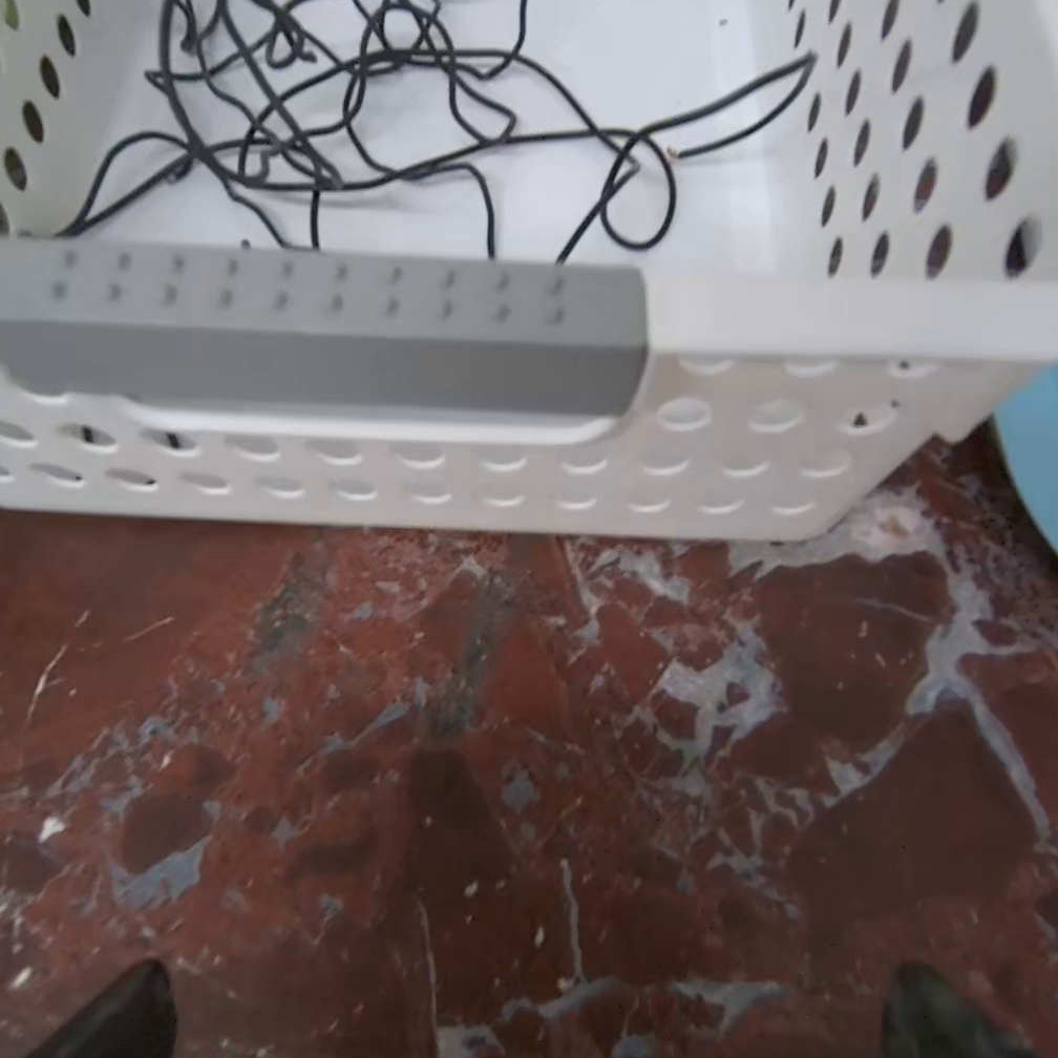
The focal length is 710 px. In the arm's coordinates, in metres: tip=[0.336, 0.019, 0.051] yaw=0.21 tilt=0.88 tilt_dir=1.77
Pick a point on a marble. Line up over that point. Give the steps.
Marble: at (528, 824)
Spot straight below the gripper: (510, 974)
Gap right in the picture ≈ 0.003 m
Gap up in the picture ≈ 0.026 m
Picture right, in the arm's axes = (cos(yaw), sin(yaw)) = (cos(0.21), sin(0.21)) = (0.978, 0.208)
Picture up, in the arm's axes = (-sin(yaw), cos(yaw)) = (-0.208, 0.978)
Move = gap right · picture right + gap up · picture up = 0.003 · (0.978, 0.208) + 0.026 · (-0.208, 0.978) = (-0.002, 0.026) m
Goal = tip + move = (0.336, 0.019) + (-0.002, 0.026) = (0.334, 0.045) m
Distance to move = √((-0.002)² + 0.026²) = 0.026 m
Lined up before moving (within 0.02 m)? 0.026 ≥ 0.02, so no
